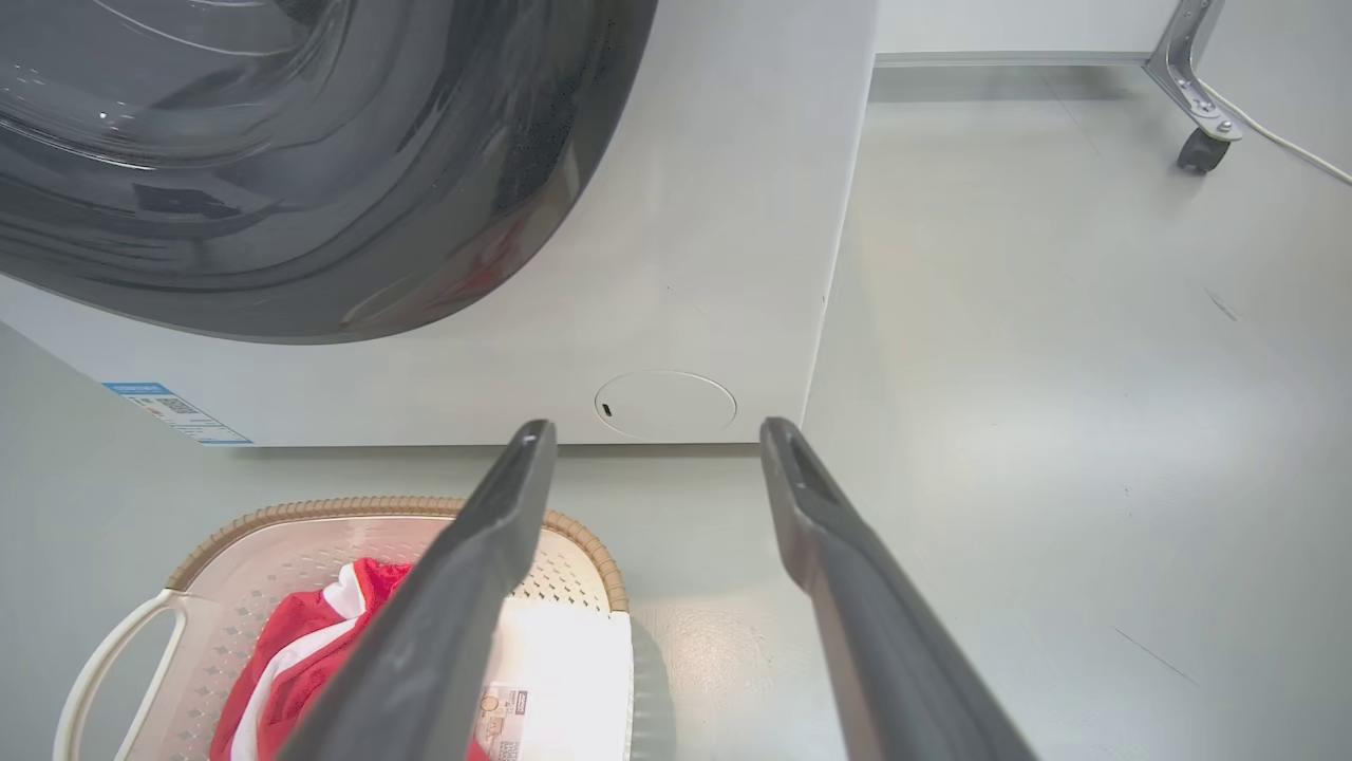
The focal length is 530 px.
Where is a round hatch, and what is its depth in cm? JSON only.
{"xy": [664, 404], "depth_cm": 43.7}
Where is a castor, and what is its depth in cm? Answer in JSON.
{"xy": [1203, 150], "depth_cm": 65.2}
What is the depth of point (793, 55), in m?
0.220
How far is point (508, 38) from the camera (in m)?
0.195
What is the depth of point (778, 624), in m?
0.417
